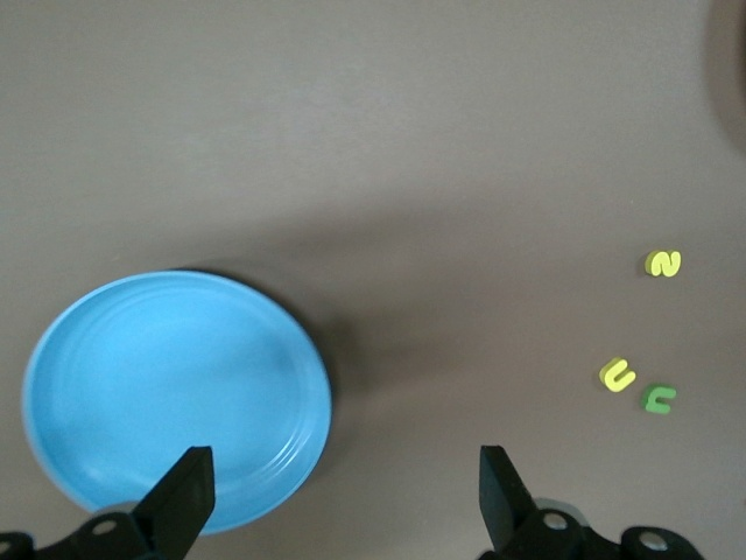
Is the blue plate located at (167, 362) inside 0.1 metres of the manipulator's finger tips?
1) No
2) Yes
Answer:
1) No
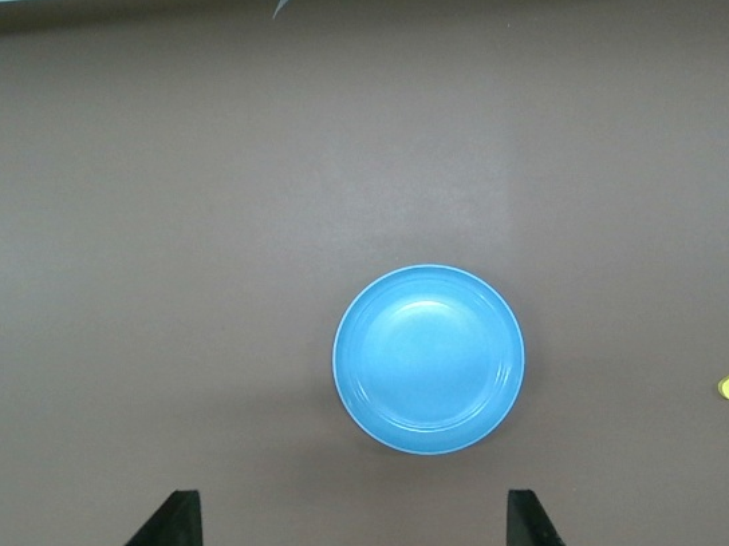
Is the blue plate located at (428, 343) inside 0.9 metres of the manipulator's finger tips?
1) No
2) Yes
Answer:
2) Yes
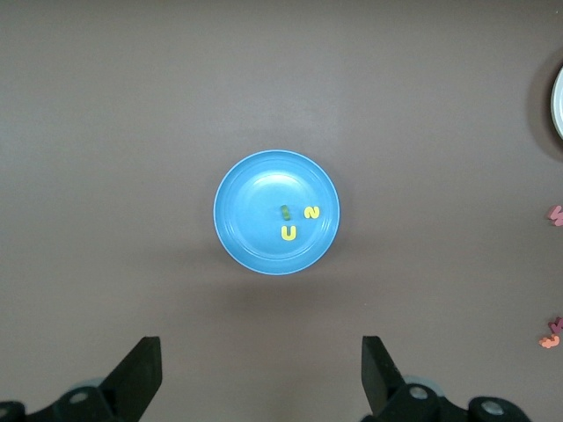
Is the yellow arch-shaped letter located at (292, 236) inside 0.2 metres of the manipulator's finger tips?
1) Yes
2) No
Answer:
2) No
